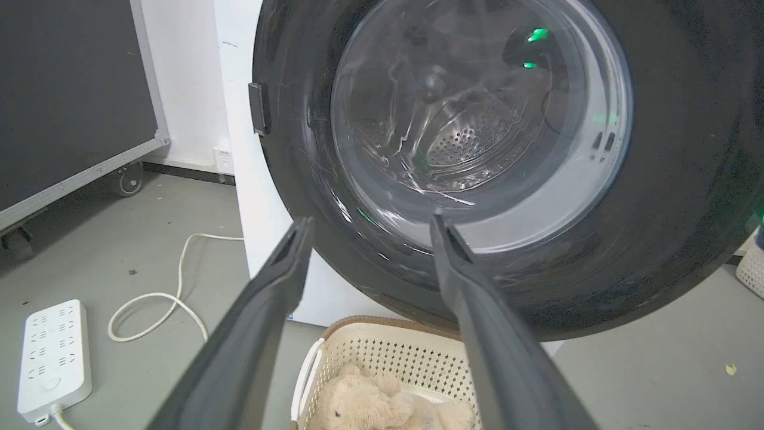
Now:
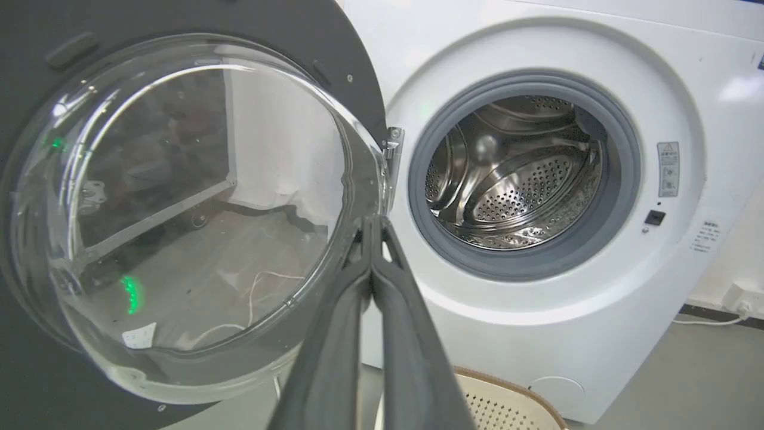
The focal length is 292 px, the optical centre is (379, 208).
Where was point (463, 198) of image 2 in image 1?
[414, 141]
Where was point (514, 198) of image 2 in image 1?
[469, 138]
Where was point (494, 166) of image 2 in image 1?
[444, 102]
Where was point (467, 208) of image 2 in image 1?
[418, 153]
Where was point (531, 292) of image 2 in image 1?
[474, 235]
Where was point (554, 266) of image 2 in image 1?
[497, 204]
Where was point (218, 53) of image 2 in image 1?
out of view
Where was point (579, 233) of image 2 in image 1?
[525, 164]
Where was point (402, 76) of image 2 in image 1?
out of view
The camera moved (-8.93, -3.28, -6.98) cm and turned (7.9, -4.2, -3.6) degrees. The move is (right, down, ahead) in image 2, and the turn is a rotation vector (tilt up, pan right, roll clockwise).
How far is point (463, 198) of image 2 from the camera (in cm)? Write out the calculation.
In image 1: (414, 141)
Lens distortion: small
With the camera's turn undone = (414, 141) rotated by (-7.9, 4.2, 3.6) degrees = (438, 185)
Parallax in x = 438 - 463 = -25 px
Pixels from centre = 438 - 379 = 59 px
Depth = (focal length × move right - pixels from centre × move ahead) / parallax = (292 × (-8.93) - 59 × (-6.98)) / (-25) = (-2607.56 - (-411.82)) / (-25) = -2195.74 / (-25) = 87.8 cm
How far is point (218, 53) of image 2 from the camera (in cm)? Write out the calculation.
In image 1: out of view, so can't triangulate
Estimated depth ≈ 20.8 cm
